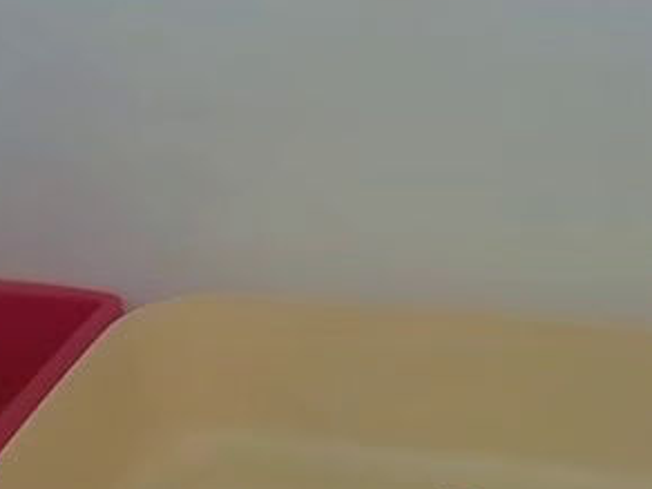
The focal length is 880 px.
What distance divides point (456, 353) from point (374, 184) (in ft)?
0.266

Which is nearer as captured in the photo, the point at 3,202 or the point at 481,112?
the point at 481,112

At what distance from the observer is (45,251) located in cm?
42.8

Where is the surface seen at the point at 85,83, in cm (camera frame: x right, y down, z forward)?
(-10.8, -7.2, 39.5)

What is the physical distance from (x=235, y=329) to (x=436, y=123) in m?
0.125

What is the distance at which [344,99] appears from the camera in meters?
0.380

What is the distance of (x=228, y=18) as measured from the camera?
0.376m

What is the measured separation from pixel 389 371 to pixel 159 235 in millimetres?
125

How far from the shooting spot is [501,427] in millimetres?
386

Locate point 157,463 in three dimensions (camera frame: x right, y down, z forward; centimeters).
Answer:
(-7.7, 10.0, 38.9)

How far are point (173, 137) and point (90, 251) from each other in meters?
0.074

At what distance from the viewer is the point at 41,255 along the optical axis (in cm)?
42.9

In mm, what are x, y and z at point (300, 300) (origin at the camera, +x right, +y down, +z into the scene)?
(-12, 25, 389)

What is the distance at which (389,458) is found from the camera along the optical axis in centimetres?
39.7

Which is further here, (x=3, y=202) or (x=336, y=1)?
(x=3, y=202)

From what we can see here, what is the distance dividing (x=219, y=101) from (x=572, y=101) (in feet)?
0.474

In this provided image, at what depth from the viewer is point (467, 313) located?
0.377 m

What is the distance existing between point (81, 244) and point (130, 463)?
0.372ft

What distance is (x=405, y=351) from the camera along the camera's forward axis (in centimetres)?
38.6

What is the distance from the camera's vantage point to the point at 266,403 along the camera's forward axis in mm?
406
